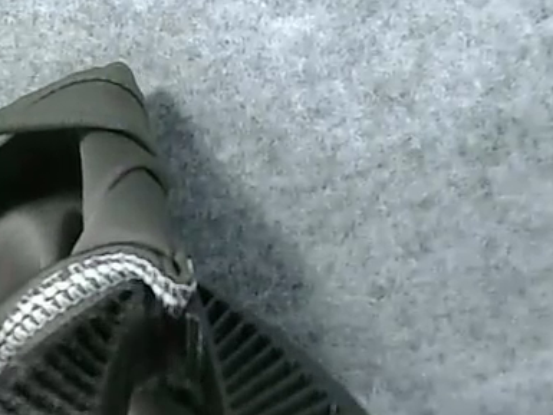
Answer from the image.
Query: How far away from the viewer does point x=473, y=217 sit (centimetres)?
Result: approx. 14.9 cm
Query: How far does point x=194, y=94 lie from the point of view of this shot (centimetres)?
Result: approx. 16.7 cm
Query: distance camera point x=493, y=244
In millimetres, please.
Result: approx. 147 mm
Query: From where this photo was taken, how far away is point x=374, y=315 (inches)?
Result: approx. 5.9 in
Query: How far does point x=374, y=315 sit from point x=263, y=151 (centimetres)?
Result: approx. 4.7 cm
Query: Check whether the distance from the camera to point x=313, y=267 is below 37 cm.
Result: yes
